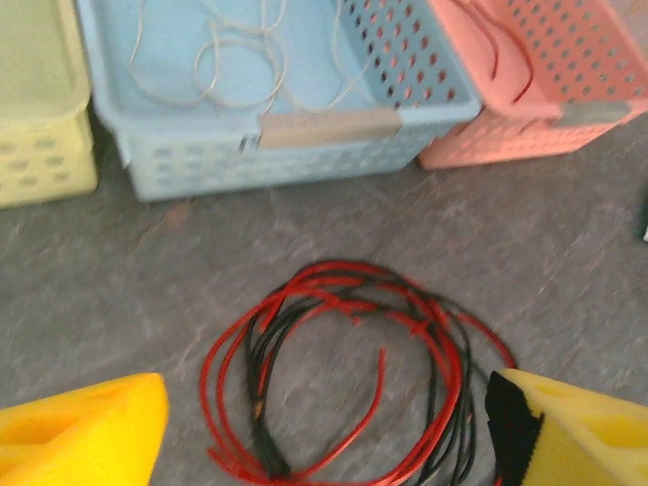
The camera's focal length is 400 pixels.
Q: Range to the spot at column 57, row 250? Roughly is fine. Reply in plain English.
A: The spot at column 57, row 250 sits about 0.21 m away.
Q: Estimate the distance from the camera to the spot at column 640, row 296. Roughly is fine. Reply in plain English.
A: I'd estimate 0.34 m.
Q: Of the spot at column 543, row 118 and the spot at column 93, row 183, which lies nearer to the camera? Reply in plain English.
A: The nearer one is the spot at column 93, row 183.
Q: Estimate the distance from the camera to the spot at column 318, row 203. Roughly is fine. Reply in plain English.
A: 0.28 m.
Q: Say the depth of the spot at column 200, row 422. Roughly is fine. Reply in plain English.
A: That's 0.20 m.
